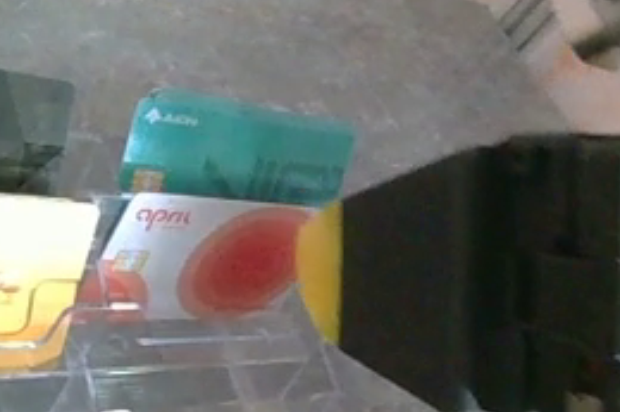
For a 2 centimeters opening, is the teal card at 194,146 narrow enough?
No.
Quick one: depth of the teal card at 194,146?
30.1 centimeters.
